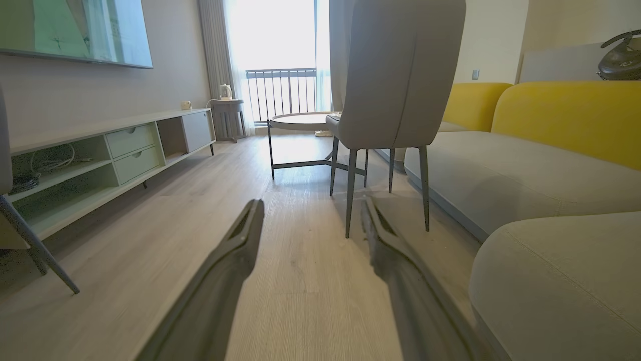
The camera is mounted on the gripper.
What depth does the camera see point (156, 117) at, in feet? 5.9
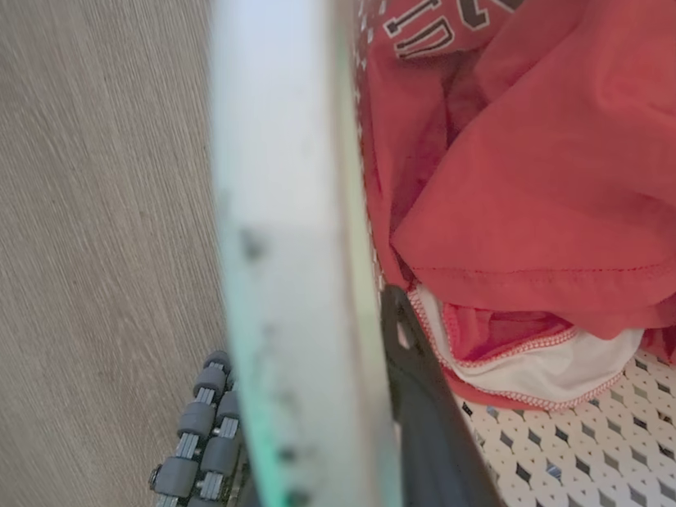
What depth does the camera see point (47, 363) at, in feet? 1.3
